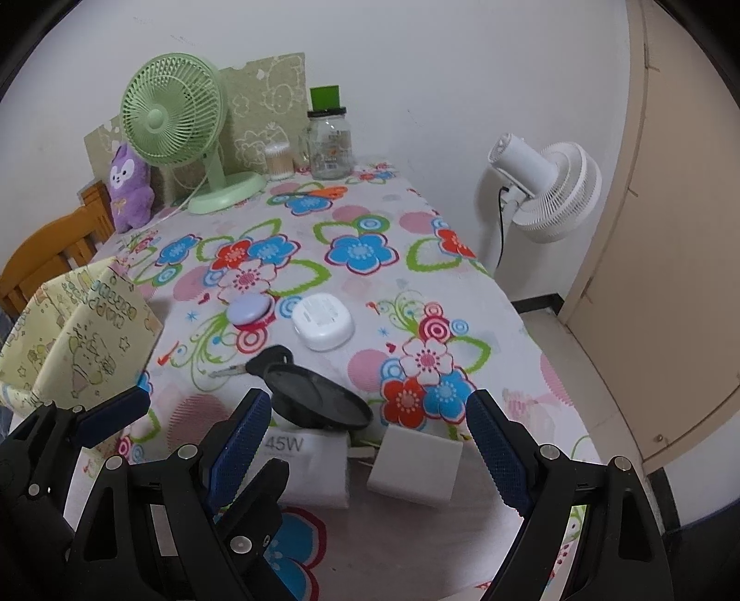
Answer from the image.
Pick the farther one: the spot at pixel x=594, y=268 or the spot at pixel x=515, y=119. the spot at pixel x=594, y=268
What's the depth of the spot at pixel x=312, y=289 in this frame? 27.4 cm
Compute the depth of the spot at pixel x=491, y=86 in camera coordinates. 48.8 cm
